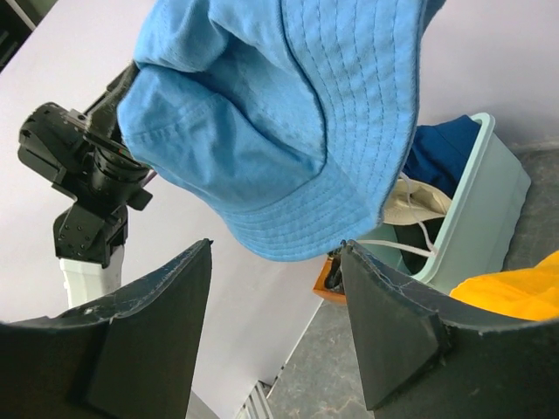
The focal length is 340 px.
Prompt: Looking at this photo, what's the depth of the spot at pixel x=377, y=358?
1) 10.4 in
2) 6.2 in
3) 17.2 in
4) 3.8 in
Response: 4

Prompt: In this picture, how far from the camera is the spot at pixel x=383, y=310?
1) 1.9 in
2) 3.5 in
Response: 2

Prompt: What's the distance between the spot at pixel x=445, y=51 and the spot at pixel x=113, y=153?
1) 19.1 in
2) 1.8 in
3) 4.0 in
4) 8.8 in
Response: 1

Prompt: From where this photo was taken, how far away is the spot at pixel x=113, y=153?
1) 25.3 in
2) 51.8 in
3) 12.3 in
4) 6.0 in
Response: 3

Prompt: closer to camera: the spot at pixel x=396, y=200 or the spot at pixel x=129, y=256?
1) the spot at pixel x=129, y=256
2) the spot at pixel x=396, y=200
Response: 2

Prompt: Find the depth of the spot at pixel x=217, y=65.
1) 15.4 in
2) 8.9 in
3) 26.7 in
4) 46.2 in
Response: 2

